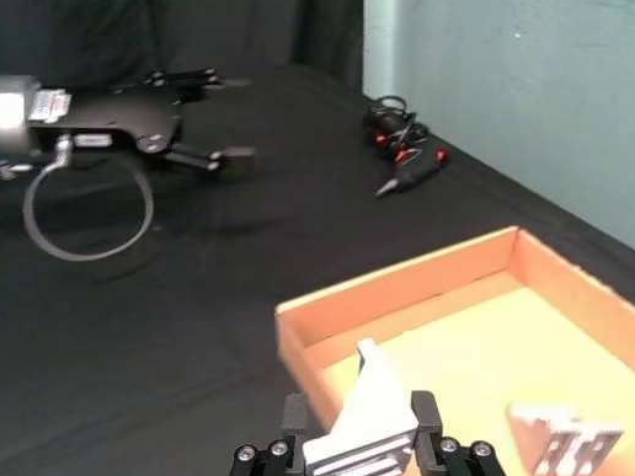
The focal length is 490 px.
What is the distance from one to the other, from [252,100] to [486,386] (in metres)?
0.52

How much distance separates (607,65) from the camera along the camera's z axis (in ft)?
2.17

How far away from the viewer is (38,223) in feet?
1.42

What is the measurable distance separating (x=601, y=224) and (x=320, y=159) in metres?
0.48

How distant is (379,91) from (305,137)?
23.12 inches

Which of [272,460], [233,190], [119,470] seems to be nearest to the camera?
[272,460]

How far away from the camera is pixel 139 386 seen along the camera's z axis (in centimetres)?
29.4

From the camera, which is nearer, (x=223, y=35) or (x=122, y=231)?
(x=122, y=231)

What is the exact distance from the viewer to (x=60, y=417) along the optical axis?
276 mm

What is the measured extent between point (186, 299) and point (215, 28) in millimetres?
624

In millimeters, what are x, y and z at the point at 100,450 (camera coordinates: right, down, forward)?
(-117, 114, 260)

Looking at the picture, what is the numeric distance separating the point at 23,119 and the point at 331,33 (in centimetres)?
72.3

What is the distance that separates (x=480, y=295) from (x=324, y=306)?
0.13 m

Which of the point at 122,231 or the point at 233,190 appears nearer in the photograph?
the point at 122,231

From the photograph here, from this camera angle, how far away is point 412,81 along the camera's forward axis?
1.05 metres

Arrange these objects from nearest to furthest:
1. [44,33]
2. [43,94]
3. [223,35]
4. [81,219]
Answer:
1. [43,94]
2. [81,219]
3. [44,33]
4. [223,35]

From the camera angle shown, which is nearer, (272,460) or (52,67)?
(272,460)

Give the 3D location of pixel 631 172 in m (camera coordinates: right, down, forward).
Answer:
(0.443, -0.092, 0.671)

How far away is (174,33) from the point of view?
2.681ft

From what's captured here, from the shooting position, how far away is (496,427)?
10.85 inches

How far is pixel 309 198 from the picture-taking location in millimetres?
475

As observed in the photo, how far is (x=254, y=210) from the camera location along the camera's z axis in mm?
454

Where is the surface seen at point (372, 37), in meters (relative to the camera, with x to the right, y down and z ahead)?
(0.118, -0.433, 1.037)
